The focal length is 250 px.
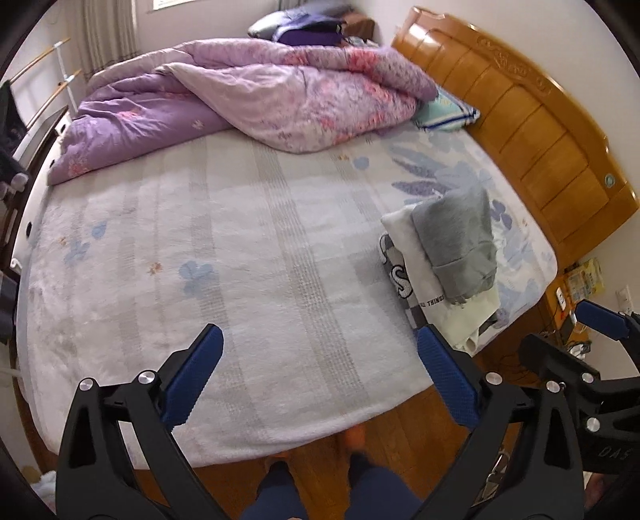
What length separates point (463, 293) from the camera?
39.6 centimetres

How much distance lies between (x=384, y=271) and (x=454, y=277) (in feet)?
0.561

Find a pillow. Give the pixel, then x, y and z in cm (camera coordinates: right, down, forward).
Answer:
(444,112), at (56.5, -65.7, 86.0)

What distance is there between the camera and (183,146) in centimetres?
60.2

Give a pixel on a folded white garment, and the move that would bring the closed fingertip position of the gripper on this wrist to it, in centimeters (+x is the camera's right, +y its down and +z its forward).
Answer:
(424, 280), offset (19.8, 0.6, 30.1)

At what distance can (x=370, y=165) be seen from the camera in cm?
69.9

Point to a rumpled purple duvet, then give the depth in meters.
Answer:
[260, 104], 0.609 meters

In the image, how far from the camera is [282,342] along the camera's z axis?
0.428 m

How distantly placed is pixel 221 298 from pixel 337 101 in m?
0.647

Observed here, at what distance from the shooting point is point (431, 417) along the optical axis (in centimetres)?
83.6

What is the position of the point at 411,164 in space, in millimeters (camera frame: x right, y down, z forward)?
(309, -316, 744)

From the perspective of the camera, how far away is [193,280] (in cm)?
44.4

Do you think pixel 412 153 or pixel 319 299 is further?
pixel 412 153

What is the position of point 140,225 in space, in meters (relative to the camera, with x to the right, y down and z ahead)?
(-0.419, -0.079, 0.466)

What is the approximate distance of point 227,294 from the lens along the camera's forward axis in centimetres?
44.9

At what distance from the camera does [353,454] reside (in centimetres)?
71.5

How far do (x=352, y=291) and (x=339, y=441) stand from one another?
0.681 m

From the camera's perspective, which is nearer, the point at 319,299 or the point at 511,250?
the point at 319,299

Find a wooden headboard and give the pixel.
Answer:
[540,132]

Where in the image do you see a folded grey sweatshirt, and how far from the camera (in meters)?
(456,240), 0.390 meters

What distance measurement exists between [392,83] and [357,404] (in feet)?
3.219

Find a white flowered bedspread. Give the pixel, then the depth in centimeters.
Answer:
[240, 260], 48.7 centimeters
